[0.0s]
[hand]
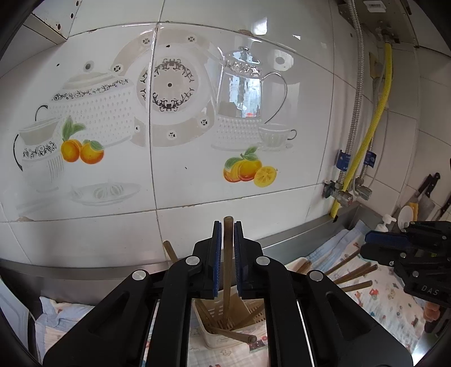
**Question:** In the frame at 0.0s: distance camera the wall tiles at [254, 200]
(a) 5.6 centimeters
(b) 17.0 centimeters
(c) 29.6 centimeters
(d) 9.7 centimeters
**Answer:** (c) 29.6 centimeters

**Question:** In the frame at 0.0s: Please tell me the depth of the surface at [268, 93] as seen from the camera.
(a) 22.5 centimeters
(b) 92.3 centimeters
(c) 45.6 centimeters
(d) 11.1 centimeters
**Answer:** (a) 22.5 centimeters

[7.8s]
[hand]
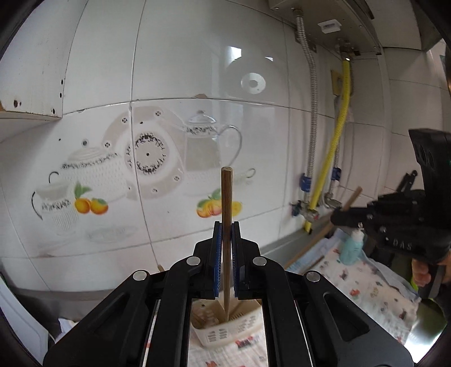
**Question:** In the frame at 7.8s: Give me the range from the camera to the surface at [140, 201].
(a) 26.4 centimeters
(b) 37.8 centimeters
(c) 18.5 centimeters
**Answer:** (a) 26.4 centimeters

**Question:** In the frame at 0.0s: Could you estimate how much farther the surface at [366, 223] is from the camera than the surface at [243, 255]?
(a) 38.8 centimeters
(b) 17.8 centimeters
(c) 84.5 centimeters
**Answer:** (a) 38.8 centimeters

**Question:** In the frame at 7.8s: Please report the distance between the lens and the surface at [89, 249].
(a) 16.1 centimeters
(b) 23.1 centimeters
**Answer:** (b) 23.1 centimeters

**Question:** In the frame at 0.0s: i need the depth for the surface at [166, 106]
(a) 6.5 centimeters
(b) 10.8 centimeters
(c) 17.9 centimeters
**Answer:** (c) 17.9 centimeters

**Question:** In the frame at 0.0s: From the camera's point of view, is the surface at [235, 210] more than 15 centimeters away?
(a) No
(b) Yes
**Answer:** (b) Yes

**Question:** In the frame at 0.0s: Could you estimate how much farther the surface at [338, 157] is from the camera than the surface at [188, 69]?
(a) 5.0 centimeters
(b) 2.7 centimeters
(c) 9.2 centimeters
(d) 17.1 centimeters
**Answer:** (d) 17.1 centimeters

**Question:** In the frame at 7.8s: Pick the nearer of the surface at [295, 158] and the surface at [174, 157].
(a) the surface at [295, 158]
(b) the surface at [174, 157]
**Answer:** (b) the surface at [174, 157]

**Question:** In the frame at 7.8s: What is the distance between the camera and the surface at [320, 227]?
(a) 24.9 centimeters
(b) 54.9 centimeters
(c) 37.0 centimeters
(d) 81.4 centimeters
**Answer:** (b) 54.9 centimeters

